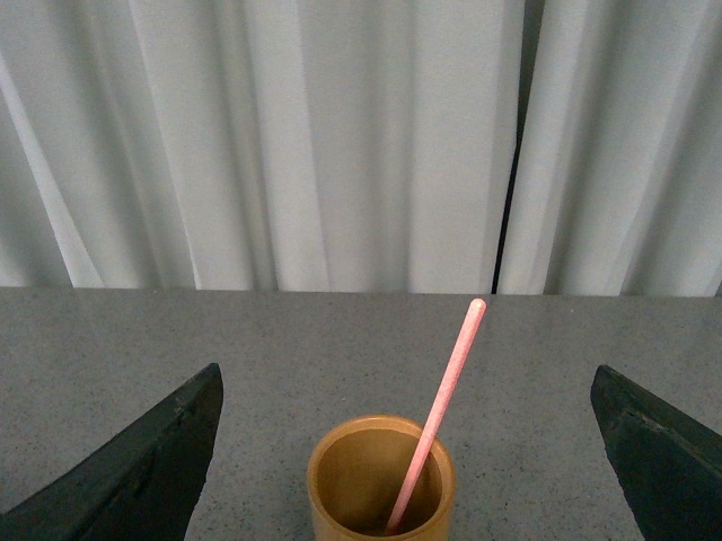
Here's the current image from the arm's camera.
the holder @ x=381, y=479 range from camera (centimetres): 30
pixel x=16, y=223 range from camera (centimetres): 66
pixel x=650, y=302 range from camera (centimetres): 64
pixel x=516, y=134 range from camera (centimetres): 56
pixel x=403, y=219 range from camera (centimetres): 63
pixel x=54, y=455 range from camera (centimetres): 42
